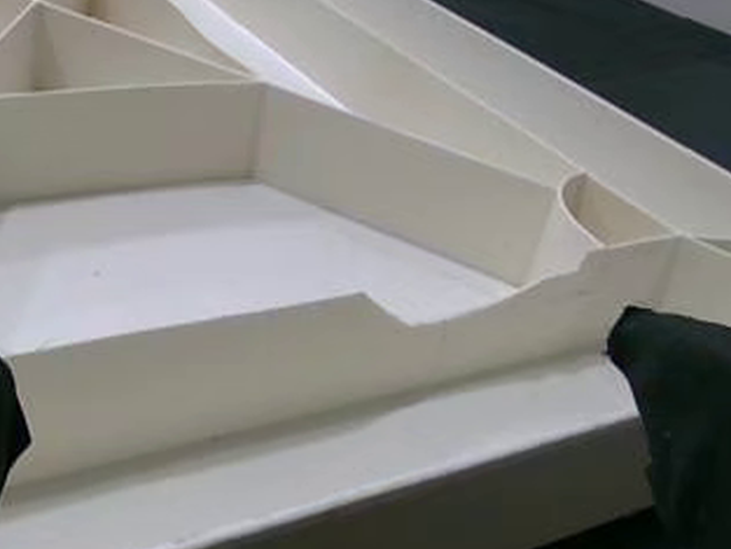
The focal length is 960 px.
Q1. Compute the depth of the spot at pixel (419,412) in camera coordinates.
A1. It's roughly 22.0 centimetres from the lens.

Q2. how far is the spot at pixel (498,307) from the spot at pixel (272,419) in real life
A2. Roughly 6.1 centimetres in a straight line.

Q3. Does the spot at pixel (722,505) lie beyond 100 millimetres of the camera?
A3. no

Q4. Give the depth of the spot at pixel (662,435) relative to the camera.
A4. Depth: 9.8 centimetres.

